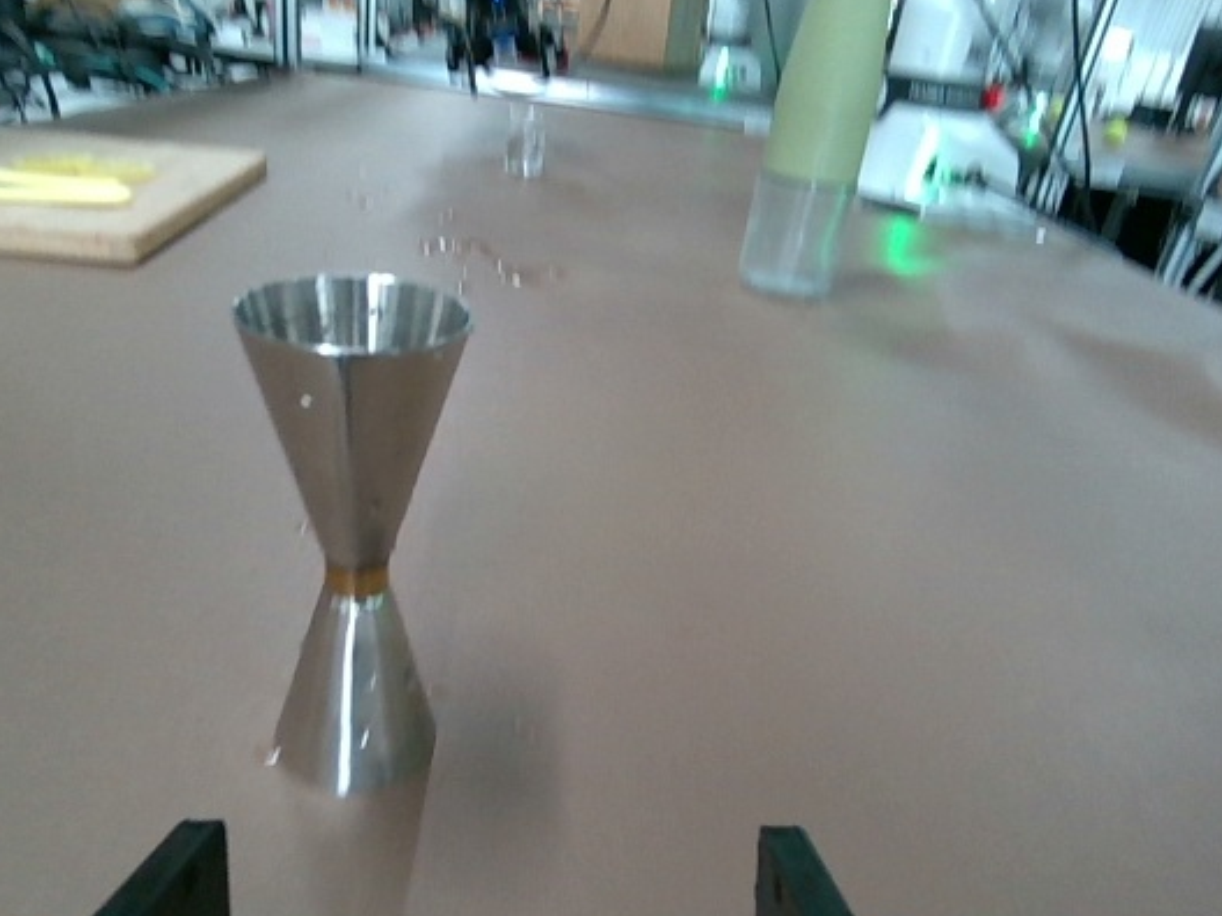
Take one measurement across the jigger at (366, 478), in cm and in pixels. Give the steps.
True span ≈ 12.0 cm
Opposite edges: (348, 276), (394, 779)
Span in the image = sqrt((394 - 348)^2 + (779 - 276)^2) = 505 px
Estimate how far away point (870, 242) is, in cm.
89.9
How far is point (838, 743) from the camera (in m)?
0.252
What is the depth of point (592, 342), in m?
0.532
